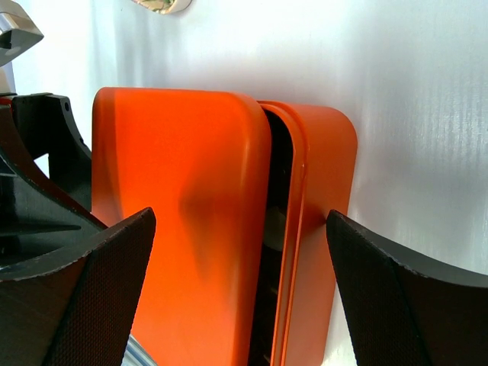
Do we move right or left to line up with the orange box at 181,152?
left

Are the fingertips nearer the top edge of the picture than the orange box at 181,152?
no

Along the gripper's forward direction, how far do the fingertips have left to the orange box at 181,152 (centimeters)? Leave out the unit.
3.1

